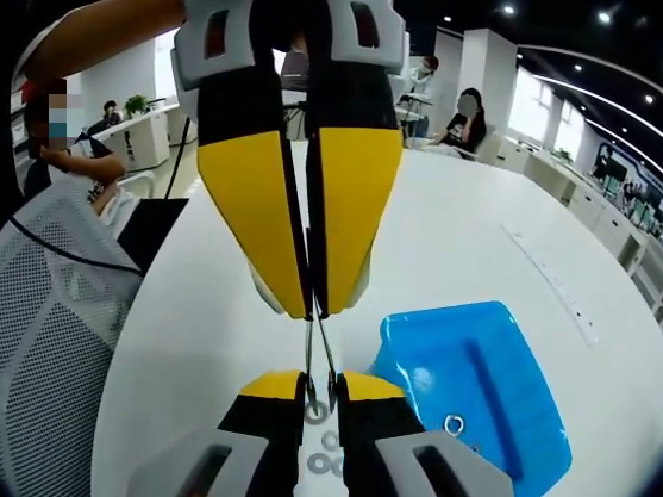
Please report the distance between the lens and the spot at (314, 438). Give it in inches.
approx. 5.4 inches

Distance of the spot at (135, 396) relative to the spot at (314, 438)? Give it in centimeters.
approx. 14.9 centimeters

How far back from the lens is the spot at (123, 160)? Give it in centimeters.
approx. 243.5 centimeters

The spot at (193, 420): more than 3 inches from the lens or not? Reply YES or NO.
YES

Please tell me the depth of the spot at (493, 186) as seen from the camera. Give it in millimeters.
approx. 600 millimeters

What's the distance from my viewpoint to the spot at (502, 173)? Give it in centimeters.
approx. 76.2 centimeters

